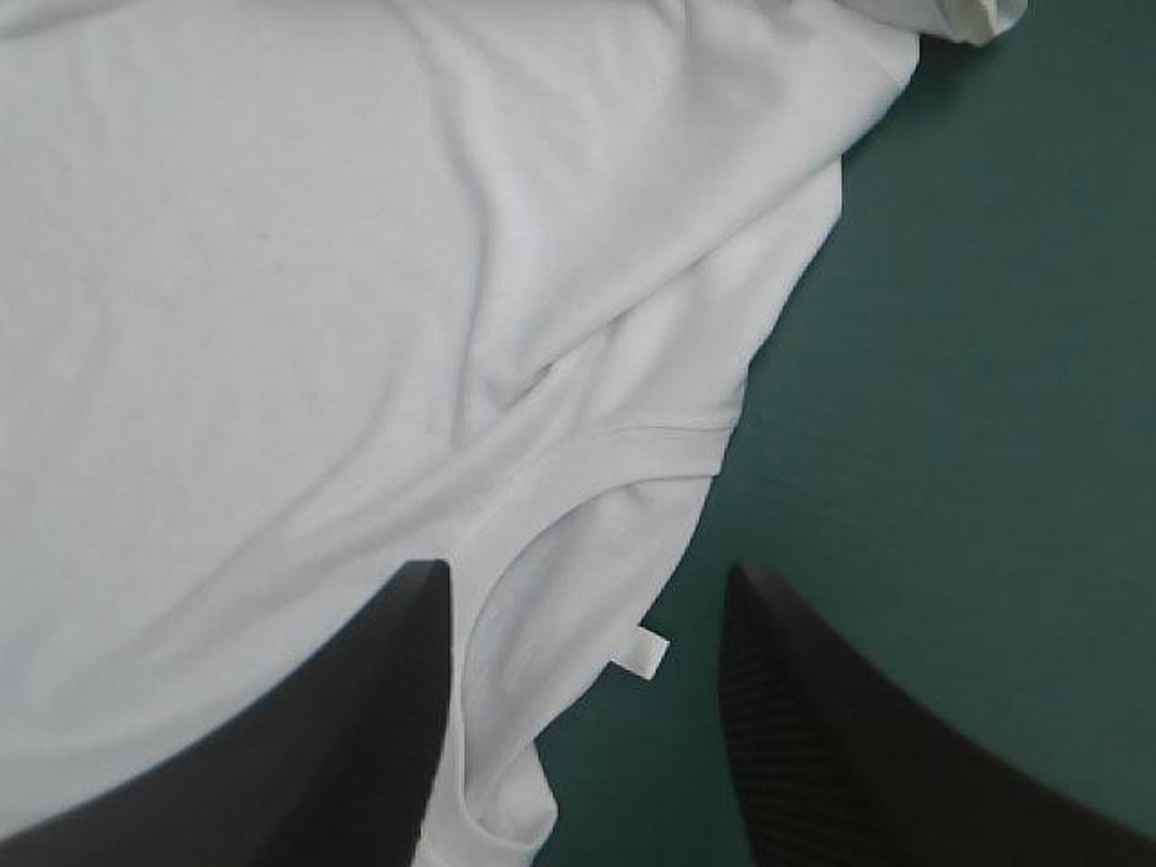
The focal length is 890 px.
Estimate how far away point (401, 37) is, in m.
0.377
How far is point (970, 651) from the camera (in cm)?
30.5
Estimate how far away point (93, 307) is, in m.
0.373
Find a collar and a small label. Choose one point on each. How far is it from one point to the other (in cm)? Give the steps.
Collar: at (596, 443), depth ≈ 32.9 cm
Small label: at (647, 651), depth ≈ 31.5 cm
Difference in the image plane ≈ 7.4 cm
Depth difference = 32.9 − 31.5 = 1.4 cm
Straight-line distance = √(difference in the image plane² + depth difference²) = √(7.4² + 1.4²) = 7.5 cm
